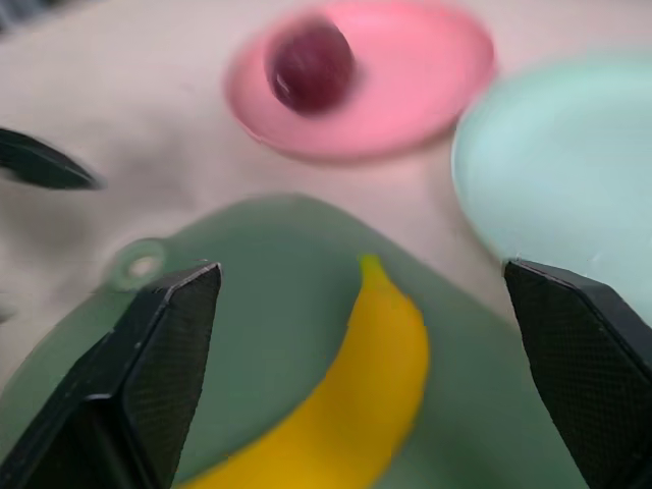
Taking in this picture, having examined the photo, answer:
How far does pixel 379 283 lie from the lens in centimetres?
17.1

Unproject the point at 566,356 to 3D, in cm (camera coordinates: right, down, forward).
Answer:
(4.6, 2.1, 7.4)

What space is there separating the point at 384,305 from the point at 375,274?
0.022 m

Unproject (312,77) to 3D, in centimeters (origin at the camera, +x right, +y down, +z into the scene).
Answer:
(-0.6, -11.1, 26.8)

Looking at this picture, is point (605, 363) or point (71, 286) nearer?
point (605, 363)

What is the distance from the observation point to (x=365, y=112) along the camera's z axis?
10.29 inches

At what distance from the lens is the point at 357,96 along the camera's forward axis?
10.73 inches

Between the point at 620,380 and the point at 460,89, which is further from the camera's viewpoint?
the point at 460,89

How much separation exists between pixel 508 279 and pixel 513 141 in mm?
155

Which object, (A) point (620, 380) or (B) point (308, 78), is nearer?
(A) point (620, 380)

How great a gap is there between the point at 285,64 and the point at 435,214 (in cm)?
14.3

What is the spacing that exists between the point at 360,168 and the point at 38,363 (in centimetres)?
20.0

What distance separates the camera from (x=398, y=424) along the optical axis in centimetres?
14.1

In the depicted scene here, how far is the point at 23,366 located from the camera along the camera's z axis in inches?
7.90

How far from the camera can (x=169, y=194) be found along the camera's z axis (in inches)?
10.05

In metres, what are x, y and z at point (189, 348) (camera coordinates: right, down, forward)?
(-0.025, 0.020, 0.078)

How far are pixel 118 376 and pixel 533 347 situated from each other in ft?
0.263

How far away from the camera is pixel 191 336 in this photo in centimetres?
7.9

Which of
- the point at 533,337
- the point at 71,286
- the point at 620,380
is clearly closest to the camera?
the point at 620,380

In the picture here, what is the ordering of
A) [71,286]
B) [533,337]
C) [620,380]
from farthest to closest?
[71,286]
[533,337]
[620,380]

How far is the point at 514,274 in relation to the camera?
0.308ft

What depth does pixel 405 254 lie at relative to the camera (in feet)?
0.651

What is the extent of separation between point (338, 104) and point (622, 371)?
24.2 cm
